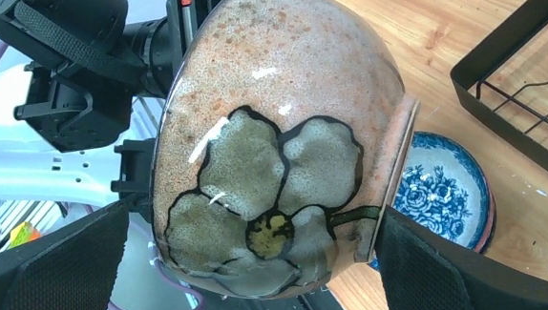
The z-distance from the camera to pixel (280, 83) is 11.6 cm.
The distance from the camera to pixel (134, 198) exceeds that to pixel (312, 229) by 33.0 cm.
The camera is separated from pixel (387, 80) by 13.5 cm.
